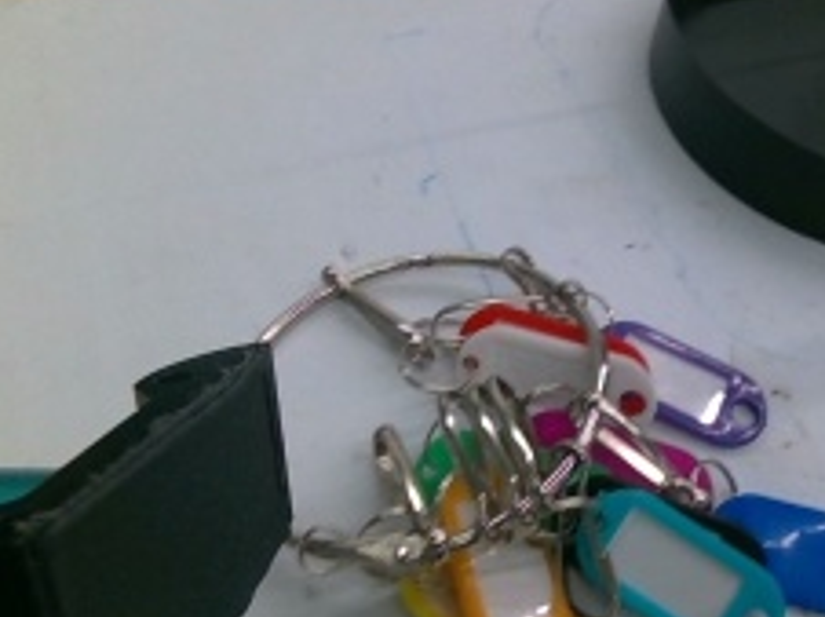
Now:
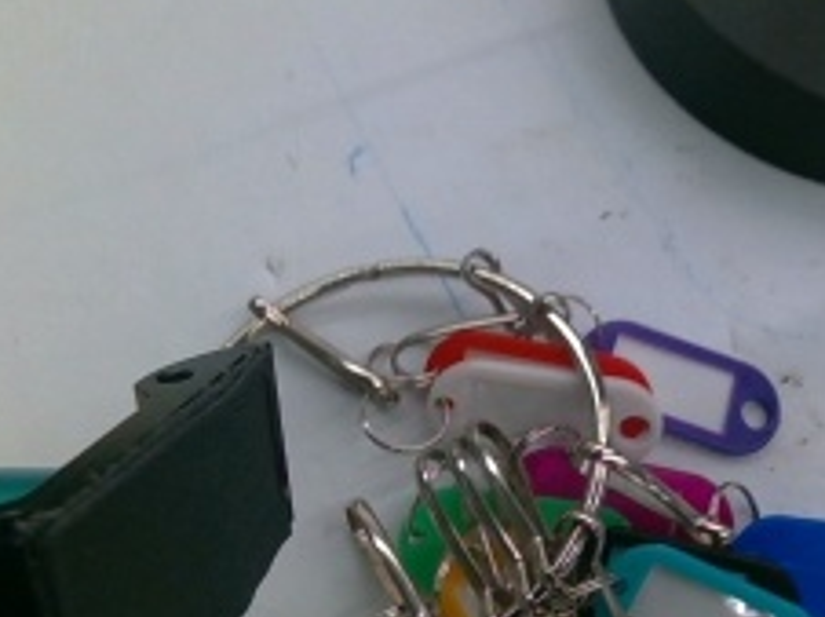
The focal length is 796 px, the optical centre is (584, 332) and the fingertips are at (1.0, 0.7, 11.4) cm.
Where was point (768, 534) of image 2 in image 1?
[743, 512]
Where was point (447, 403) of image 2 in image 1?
[472, 363]
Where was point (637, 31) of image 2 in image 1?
[673, 111]
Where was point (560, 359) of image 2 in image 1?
[573, 334]
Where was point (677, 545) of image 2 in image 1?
[658, 495]
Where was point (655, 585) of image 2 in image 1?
[633, 529]
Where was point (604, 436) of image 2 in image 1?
[601, 388]
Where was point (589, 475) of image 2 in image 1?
[584, 421]
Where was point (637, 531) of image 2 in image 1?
[622, 482]
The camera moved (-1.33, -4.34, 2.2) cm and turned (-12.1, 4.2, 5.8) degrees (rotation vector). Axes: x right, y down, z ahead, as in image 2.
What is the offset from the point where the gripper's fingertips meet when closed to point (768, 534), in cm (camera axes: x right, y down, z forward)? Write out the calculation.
In image 1: (743, 512)
Lens distortion: small
Without the rotation = (743, 512) rotated by (12.1, -4.2, -5.8) degrees = (688, 327)
Shift in y = 327 - 534 = -207 px
Pixels from centre = 327 - 332 = -5 px
Depth = (focal length · move down - pixels from centre · move ahead) / shift = (796 · (-4.34) - (-5) · 2.2) / (-207) = (-3454.64 - (-11)) / (-207) = -3443.64 / (-207) = 16.6 cm
Right of the camera = (x - centre x) · depth / focal length = (768 - 584) · 16.6 / 796 = 3.8 cm
Down from the camera = (y - centre y) · depth / focal length = (534 - 332) · 16.6 / 796 = 4.2 cm
From the fingertips = (right, down, depth) - fingertips = (3.8, 4.2, 16.6) - (1.0, 0.7, 11.4) = (2.8, 3.5, 5.2) cm
Between the fingers? no
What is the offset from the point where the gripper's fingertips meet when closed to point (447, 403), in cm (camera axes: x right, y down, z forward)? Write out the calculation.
In image 1: (472, 363)
Lens distortion: small
Without the rotation = (472, 363) rotated by (12.1, -4.2, -5.8) degrees = (405, 208)
Shift in y = 208 - 403 = -195 px
Pixels from centre = 208 - 332 = -124 px
Depth = (focal length · move down - pixels from centre · move ahead) / shift = (796 · (-4.34) - (-124) · 2.2) / (-195) = (-3454.64 - (-272.8)) / (-195) = -3181.84 / (-195) = 16.3 cm
Right of the camera = (x - centre x) · depth / focal length = (447 - 584) · 16.3 / 796 = -2.8 cm
Down from the camera = (y - centre y) · depth / focal length = (403 - 332) · 16.3 / 796 = 1.5 cm
From the fingertips = (right, down, depth) - fingertips = (-2.8, 1.5, 16.3) - (1.0, 0.7, 11.4) = (-3.8, 0.8, 4.9) cm
Between the fingers? no
